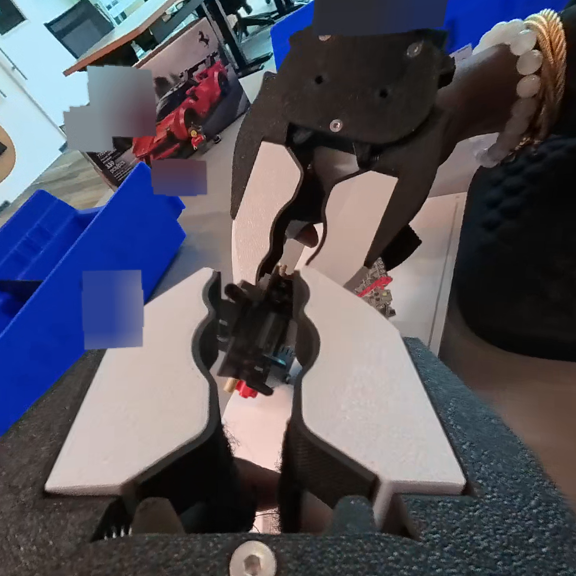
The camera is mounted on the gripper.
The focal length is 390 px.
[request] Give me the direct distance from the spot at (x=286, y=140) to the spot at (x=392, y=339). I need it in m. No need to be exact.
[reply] 0.13 metres
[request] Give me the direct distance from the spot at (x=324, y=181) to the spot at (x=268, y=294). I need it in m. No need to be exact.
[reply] 0.08 metres
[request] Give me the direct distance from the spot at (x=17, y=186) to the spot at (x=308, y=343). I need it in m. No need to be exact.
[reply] 5.21 metres
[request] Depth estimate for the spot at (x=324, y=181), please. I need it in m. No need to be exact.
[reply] 0.21 metres
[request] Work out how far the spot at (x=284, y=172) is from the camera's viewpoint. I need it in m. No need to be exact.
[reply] 0.19 metres
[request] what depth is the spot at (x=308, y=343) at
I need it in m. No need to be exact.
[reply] 0.10 metres
